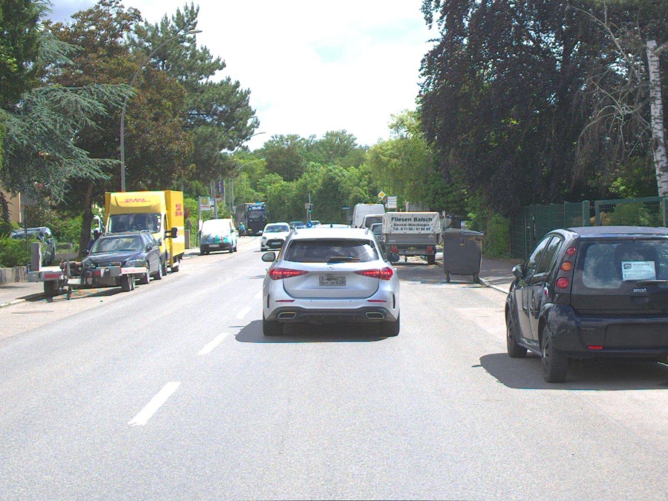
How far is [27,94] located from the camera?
35.5m

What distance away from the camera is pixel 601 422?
35.6 feet

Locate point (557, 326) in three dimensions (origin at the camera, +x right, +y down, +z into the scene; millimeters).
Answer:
(2162, 733, 13808)

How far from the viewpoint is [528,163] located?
43.1 metres

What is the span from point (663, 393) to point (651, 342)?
1.70 feet

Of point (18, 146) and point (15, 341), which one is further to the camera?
point (18, 146)

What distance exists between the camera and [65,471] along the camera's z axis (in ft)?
28.6

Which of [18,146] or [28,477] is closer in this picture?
[28,477]

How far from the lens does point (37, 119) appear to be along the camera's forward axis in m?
38.3

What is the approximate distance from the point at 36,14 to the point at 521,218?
17.8 m

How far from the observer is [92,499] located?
307 inches

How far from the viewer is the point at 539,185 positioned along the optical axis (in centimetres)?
4203

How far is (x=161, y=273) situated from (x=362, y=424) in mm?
29139

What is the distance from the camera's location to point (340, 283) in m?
17.8

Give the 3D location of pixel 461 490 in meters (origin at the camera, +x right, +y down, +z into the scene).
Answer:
(0.73, 1.36, 8.17)

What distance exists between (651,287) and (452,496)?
561 centimetres

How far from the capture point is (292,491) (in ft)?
26.3

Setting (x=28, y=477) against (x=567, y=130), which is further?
(x=567, y=130)

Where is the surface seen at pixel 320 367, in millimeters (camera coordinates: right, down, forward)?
(-146, 1214, 14985)

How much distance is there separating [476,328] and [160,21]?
57.0 m

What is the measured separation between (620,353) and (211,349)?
19.0 ft

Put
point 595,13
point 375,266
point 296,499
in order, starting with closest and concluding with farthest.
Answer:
point 296,499, point 375,266, point 595,13

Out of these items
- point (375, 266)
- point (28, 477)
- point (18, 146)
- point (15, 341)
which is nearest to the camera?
point (28, 477)
